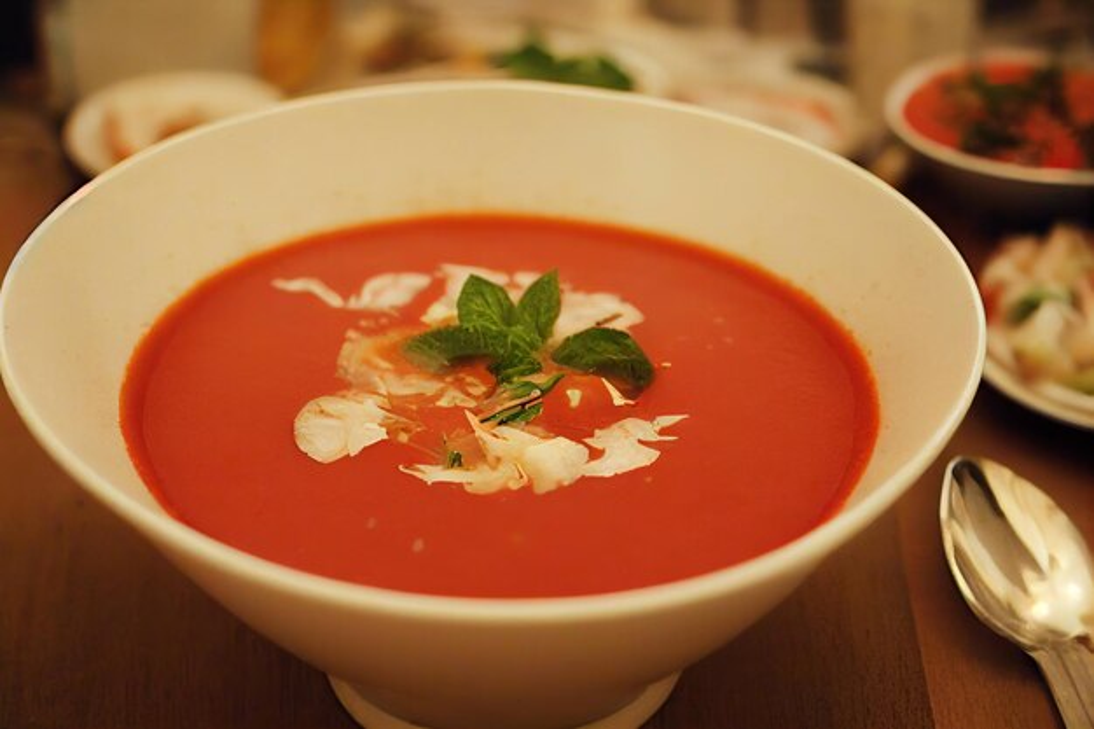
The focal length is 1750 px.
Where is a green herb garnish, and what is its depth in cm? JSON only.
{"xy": [525, 345], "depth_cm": 35.1}
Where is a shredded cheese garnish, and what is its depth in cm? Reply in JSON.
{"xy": [469, 394], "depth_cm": 34.6}
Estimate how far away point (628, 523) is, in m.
0.316
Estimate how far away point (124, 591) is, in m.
0.353
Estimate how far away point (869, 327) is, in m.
0.364
